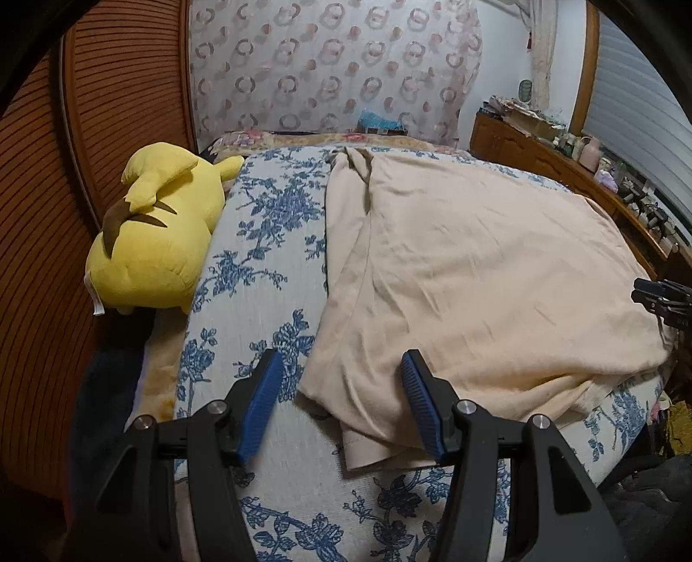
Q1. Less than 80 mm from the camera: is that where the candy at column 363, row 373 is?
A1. No candy in view, so I can't say.

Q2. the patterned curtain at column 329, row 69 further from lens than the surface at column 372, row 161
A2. yes

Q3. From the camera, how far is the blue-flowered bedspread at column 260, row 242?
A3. 198 mm or so.

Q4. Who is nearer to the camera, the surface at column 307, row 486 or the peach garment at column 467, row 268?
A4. Should be the surface at column 307, row 486.

